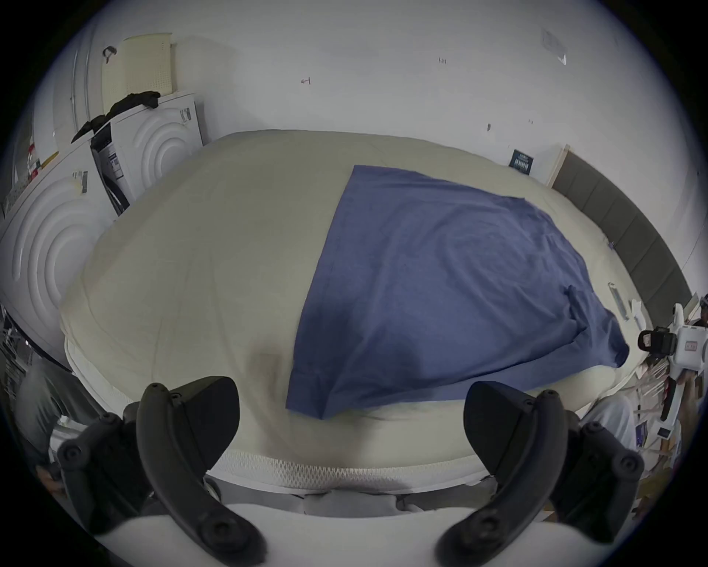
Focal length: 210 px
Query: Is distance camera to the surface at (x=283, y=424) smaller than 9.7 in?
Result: yes
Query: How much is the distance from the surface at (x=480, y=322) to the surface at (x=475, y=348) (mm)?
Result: 37 mm
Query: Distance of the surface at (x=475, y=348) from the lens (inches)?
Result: 8.1 in
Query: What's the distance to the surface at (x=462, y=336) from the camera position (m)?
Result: 0.214 m
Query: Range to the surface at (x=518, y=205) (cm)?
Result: 41.9 cm
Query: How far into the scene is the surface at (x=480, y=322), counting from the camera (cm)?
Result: 22.6 cm
